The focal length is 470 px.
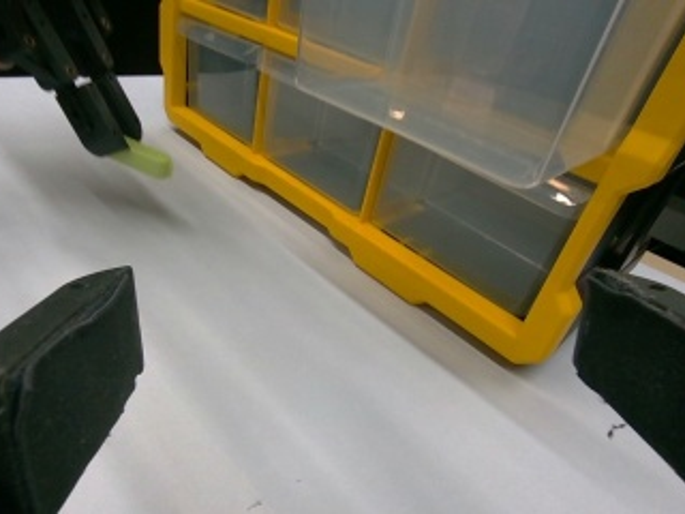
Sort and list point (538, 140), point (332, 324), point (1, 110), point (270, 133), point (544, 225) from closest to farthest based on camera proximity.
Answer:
1. point (538, 140)
2. point (544, 225)
3. point (332, 324)
4. point (270, 133)
5. point (1, 110)

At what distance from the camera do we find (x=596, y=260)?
24.4 cm

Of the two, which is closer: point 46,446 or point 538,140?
point 46,446

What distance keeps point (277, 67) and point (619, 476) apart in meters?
0.303

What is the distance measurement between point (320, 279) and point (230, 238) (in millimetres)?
68

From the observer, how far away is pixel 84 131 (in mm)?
249

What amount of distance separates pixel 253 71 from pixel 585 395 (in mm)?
309

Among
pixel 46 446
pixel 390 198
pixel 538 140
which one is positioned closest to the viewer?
pixel 46 446

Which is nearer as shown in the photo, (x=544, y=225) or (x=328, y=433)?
(x=328, y=433)

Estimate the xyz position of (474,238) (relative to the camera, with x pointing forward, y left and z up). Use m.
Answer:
(0.263, -0.073, 0.010)

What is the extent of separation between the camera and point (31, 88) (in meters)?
0.459

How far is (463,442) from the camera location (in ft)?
0.692

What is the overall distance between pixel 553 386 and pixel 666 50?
0.165 m

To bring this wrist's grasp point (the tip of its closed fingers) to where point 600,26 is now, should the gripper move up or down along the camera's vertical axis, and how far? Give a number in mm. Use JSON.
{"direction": "up", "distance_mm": 75}

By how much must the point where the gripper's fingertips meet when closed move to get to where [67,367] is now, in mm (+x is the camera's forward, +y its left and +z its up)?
(-47, 43, -10)

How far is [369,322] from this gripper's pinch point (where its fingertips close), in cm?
15.7

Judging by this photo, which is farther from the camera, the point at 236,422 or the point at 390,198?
the point at 390,198

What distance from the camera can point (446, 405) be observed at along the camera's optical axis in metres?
0.226

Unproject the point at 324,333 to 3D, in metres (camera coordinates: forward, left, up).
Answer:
(0.250, 0.010, -0.041)

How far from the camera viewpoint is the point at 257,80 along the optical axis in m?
0.353

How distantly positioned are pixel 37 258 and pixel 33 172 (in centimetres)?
11.1

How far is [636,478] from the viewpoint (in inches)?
8.48

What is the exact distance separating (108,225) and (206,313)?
104 mm

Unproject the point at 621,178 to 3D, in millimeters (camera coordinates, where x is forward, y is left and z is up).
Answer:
(197, -115, 32)

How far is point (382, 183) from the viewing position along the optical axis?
29.7 cm

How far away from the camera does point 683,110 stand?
0.178 meters

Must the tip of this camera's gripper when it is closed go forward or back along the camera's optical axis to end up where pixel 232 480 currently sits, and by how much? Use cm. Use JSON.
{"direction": "forward", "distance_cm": 5.9}
